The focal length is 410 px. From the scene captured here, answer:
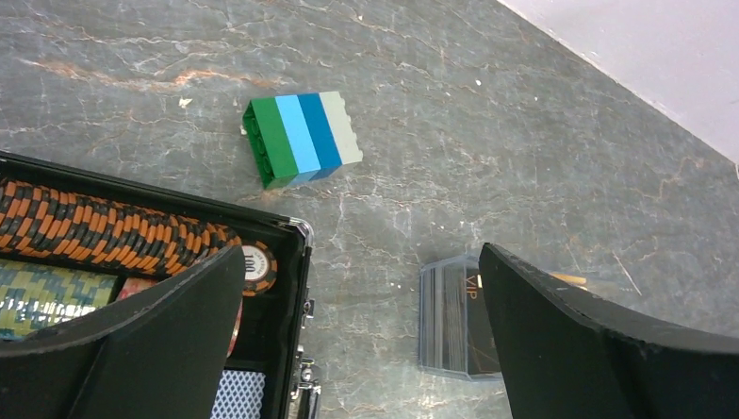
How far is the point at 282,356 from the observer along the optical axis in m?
0.257

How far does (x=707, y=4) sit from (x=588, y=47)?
0.135 m

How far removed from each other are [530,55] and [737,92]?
1.192 feet

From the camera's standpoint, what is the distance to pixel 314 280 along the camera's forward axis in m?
0.323

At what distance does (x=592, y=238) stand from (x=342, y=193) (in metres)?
0.339

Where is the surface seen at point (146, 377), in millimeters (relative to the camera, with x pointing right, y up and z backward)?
(-45, -34, -83)

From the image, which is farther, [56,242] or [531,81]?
[531,81]

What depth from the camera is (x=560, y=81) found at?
0.561 meters

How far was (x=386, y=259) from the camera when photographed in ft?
1.177

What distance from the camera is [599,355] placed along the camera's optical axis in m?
0.075

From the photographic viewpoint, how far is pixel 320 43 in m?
0.385

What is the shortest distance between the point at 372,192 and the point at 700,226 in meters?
0.594

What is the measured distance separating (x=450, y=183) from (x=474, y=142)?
66 mm

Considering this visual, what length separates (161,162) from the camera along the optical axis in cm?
29.2

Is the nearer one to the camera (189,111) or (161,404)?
(161,404)

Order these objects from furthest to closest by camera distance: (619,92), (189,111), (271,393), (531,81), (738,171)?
(738,171), (619,92), (531,81), (189,111), (271,393)

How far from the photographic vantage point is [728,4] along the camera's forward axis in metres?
0.499

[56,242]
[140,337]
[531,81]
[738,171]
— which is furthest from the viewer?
[738,171]

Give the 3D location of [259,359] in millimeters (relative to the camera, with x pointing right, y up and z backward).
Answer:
(-72, -98, -267)

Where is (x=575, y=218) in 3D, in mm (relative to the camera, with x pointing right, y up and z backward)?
(252, -11, -499)

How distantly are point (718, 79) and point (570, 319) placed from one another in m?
0.740

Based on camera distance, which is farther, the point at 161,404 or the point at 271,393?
the point at 271,393

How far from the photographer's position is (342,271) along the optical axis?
0.337m
